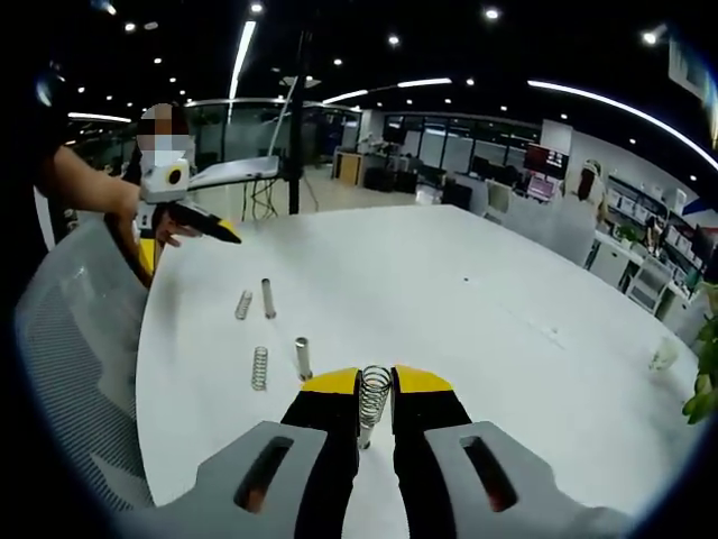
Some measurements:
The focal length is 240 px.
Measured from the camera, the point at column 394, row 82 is 404 centimeters away.
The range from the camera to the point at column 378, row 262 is 50 centimeters.
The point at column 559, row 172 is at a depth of 209 centimeters.
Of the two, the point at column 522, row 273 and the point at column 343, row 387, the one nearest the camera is the point at column 343, row 387.
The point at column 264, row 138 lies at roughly 449 centimeters from the camera.
